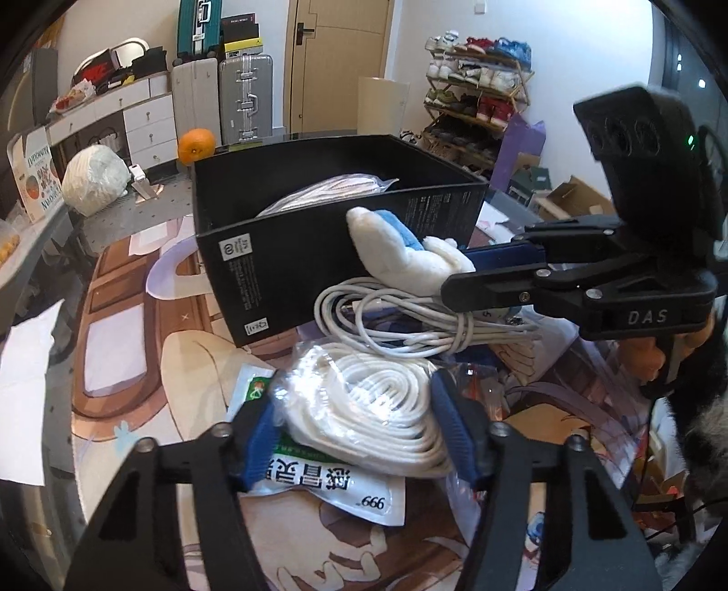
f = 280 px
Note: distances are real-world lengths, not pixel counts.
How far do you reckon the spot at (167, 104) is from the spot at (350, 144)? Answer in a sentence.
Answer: The spot at (167, 104) and the spot at (350, 144) are 1798 millimeters apart.
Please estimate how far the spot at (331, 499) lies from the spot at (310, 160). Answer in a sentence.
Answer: The distance of the spot at (331, 499) from the spot at (310, 160) is about 228 millimeters.
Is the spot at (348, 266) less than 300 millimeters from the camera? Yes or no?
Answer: Yes.
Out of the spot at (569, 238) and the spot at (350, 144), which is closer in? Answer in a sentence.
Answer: Of the spot at (569, 238) and the spot at (350, 144), nearest the camera position is the spot at (569, 238).
